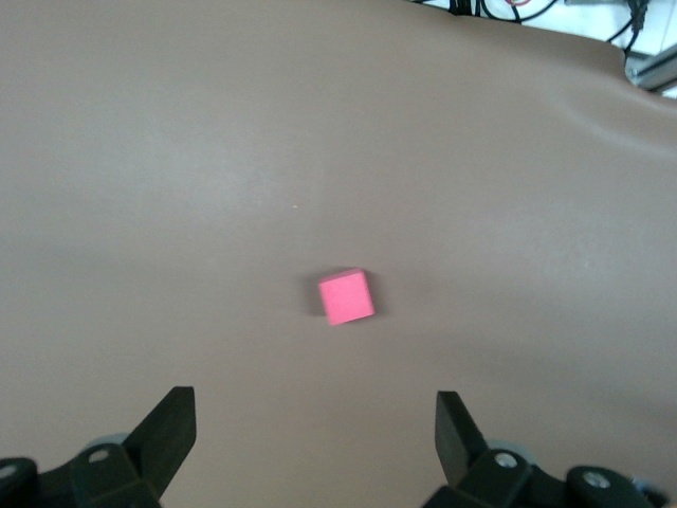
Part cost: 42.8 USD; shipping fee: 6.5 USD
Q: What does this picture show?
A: A small pink block sits on a plain beige surface, with two black gripper fingers reaching in from the bottom of the view.
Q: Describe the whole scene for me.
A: A smooth, beige-grey surface fills most of the view, with a single bright pink block near the middle casting soft shadows. Black gripper fingers with metal screws show at the bottom left and bottom right. Past the edge of the surface at the top right, there are dark cables and a metal part against a white background.
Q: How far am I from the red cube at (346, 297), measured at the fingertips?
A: around 38cm
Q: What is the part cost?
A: The part cost is 42.8 USD.
